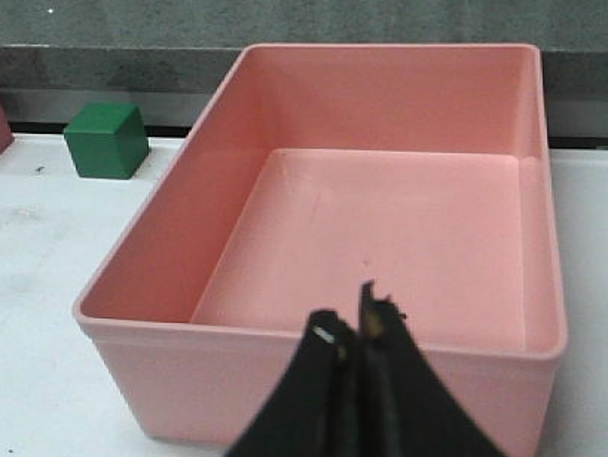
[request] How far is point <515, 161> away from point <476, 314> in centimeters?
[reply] Around 18.4 centimeters.
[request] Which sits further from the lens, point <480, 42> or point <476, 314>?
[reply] Point <480, 42> sits farther back.
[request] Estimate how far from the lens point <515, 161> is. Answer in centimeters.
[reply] Somewhere near 60.9 centimeters.
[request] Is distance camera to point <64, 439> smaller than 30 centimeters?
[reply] No
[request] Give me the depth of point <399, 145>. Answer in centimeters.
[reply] Maybe 63.4 centimeters.
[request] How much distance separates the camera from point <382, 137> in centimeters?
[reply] It's 63.3 centimeters away.
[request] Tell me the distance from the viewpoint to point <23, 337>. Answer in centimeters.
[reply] Maybe 51.8 centimeters.
